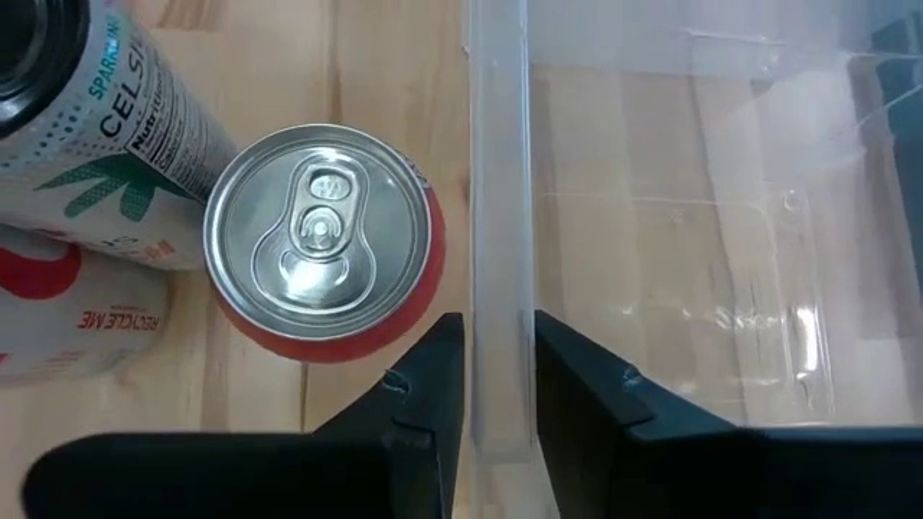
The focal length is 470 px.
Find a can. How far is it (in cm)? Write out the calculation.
Location: (325, 228)
Edge pixels: (205, 243), (444, 243)
Size in pixels = 444 - 205 = 239 px
Physical size: about 5.8 cm
Depth = focal length * physical size / size in pixels = 470 * 5.8 / 239 = 11.4 cm
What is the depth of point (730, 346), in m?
0.258
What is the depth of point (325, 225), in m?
0.113
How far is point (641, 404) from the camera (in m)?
0.064
